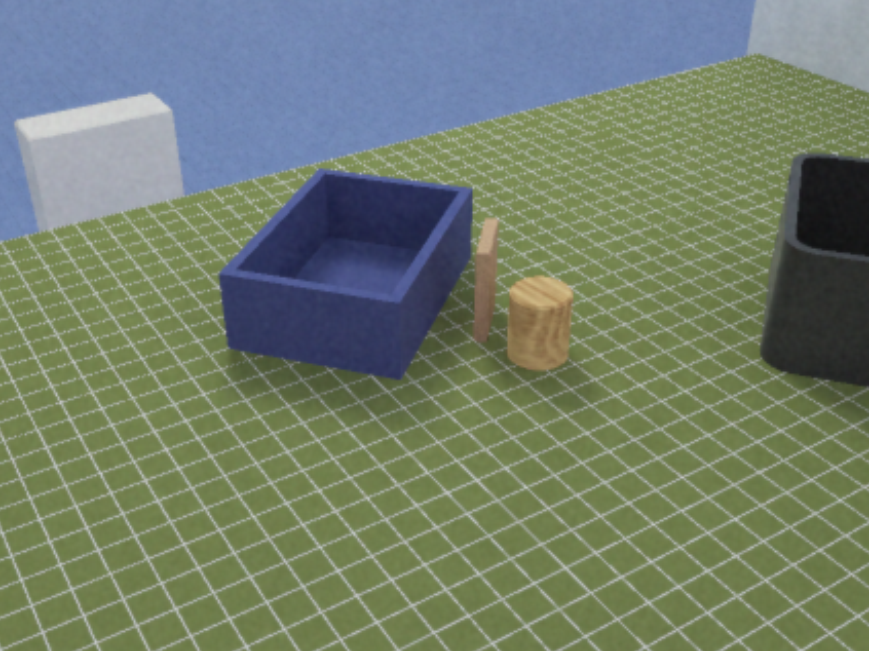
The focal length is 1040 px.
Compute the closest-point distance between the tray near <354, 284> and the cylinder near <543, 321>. ~5 cm
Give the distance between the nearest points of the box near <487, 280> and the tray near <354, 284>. ~2 cm
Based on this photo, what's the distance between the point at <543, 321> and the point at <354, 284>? ~13 cm
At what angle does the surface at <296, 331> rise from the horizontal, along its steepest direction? ~90°
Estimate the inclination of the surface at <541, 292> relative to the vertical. ~90°
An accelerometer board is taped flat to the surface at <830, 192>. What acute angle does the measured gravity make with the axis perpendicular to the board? ~90°
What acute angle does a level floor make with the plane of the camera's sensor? ~57°
